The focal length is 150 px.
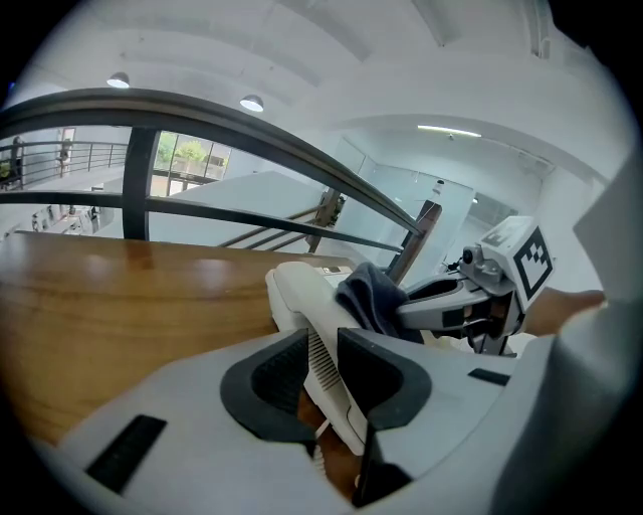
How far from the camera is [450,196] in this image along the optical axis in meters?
2.984

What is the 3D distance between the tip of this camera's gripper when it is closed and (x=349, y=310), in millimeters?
31

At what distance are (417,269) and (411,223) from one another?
3240 millimetres

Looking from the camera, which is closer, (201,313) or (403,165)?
(201,313)

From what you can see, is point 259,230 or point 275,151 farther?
point 259,230

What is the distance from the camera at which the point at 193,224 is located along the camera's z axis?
1487mm

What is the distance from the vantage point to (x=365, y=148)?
12.915ft

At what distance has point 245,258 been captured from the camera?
309 millimetres

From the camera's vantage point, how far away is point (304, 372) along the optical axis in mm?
97

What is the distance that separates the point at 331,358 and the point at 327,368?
0.010 meters

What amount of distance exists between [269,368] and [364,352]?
0.169 feet

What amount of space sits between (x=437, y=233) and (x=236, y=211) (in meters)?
4.257

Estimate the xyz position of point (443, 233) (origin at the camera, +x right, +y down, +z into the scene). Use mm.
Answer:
(2961, -585, 3142)

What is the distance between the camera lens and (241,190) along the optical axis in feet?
5.713

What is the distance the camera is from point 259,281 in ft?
0.863

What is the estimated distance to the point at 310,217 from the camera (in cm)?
255.4

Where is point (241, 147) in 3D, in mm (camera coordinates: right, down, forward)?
(-184, -250, 275)

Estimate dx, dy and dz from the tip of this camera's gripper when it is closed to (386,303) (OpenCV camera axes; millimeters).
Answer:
(62, -3, 47)

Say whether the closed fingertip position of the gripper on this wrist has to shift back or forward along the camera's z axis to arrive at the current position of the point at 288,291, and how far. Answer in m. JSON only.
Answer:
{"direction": "forward", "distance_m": 0.038}

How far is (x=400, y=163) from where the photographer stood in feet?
12.630

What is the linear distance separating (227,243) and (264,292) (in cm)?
194.9

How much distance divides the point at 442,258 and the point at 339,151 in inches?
155.72

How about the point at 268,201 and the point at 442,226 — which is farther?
the point at 442,226

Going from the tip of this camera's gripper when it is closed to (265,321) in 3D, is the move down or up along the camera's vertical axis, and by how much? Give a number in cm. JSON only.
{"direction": "down", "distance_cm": 3.5}

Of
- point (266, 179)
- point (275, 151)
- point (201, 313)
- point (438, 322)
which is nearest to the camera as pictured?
point (438, 322)

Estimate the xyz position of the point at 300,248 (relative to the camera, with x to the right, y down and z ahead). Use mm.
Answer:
(-399, -156, 2699)

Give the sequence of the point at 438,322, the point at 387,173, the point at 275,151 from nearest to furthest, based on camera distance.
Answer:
the point at 438,322 → the point at 275,151 → the point at 387,173
